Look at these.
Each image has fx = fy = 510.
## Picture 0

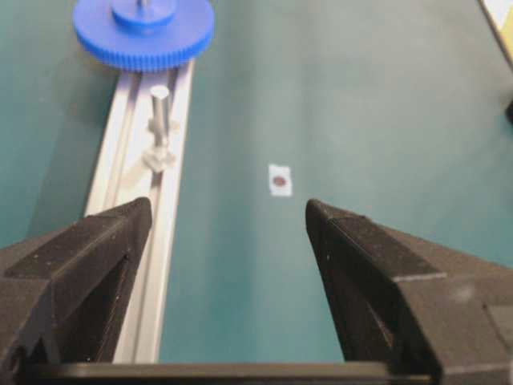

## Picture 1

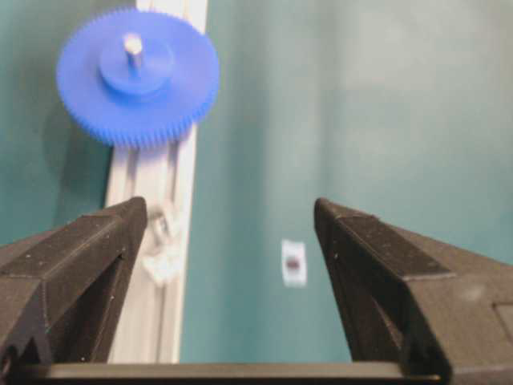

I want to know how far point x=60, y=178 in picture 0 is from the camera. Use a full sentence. The camera is separated from point x=60, y=178 in picture 0 by 40.0 cm.
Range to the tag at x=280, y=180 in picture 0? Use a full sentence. The depth of the tag at x=280, y=180 in picture 0 is 42.7 cm.
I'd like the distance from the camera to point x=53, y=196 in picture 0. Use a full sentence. From the lens, point x=53, y=196 in picture 0 is about 38.9 cm away.
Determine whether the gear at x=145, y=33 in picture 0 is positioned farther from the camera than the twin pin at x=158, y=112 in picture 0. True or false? true
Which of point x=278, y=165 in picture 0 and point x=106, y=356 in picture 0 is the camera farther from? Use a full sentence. Of the pair point x=278, y=165 in picture 0 and point x=106, y=356 in picture 0, the one farther out is point x=278, y=165 in picture 0.
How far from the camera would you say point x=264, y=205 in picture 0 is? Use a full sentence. The depth of point x=264, y=205 in picture 0 is 40.8 cm.
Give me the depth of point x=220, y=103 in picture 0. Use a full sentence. The scene depth at point x=220, y=103 in picture 0 is 48.1 cm.
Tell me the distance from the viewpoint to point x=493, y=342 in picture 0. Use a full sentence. Relative to the camera, point x=493, y=342 in picture 0 sits at a depth of 9.0 cm.
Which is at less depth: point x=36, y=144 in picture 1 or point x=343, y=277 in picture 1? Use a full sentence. Of point x=36, y=144 in picture 1 and point x=343, y=277 in picture 1, the camera is closer to point x=343, y=277 in picture 1.
